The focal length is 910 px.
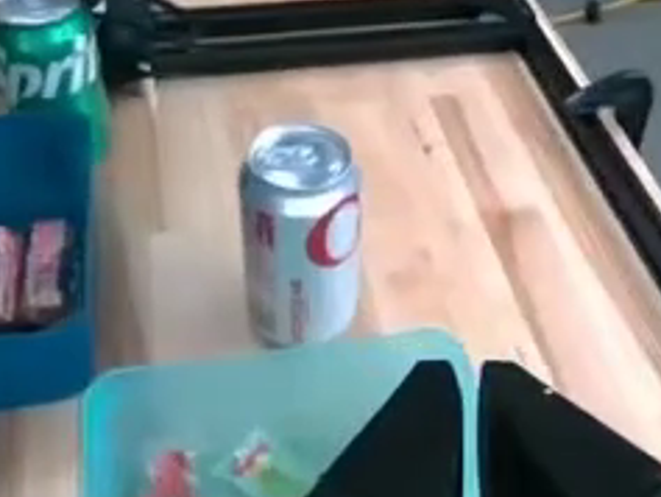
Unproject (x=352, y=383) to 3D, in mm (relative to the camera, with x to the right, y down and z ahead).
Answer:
(12, 70, 470)

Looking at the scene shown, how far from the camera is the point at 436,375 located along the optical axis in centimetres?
10.1

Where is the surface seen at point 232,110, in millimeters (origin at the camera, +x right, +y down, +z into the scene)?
(-73, -106, 700)

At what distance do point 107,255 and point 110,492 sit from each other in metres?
0.181

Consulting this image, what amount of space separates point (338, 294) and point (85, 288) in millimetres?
135

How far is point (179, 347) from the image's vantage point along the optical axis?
0.536m

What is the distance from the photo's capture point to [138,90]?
0.714 metres

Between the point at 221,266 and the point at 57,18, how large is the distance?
18.0 centimetres

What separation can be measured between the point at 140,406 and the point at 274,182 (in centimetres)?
12.8

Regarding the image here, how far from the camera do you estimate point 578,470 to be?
0.243 feet

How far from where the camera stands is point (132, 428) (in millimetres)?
459

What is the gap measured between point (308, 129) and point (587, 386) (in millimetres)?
218

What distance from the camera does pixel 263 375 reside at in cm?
45.6

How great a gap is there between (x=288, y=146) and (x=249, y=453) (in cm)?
16.0

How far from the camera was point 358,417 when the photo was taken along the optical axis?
48.6cm

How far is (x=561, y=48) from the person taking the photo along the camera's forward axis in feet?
2.445

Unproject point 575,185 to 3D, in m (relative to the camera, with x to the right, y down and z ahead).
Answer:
(0.178, -0.046, 0.644)

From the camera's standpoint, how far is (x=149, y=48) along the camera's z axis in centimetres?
71.8

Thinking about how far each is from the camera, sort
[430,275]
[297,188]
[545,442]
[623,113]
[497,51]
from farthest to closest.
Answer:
[497,51]
[623,113]
[430,275]
[297,188]
[545,442]

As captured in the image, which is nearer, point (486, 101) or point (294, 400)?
point (294, 400)

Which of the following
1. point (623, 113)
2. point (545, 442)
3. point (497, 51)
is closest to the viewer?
point (545, 442)

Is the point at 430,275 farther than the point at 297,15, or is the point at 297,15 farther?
the point at 297,15

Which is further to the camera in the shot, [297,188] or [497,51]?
[497,51]
